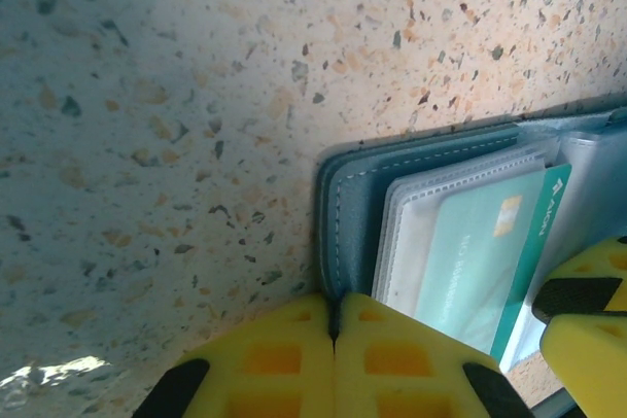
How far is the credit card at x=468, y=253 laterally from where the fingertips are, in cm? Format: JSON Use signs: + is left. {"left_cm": -3.2}
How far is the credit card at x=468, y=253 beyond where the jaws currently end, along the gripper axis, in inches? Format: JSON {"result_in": 0.4}
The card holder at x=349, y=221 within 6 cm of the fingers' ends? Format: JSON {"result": true}
